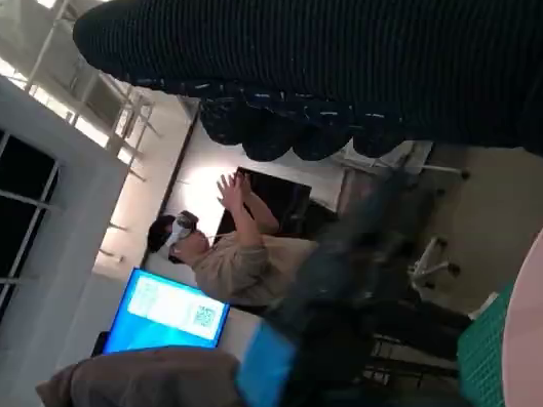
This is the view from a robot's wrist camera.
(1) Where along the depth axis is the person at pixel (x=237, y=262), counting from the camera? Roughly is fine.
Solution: 1385 millimeters.
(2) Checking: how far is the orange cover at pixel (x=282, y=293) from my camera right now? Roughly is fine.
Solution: No orange cover in view.
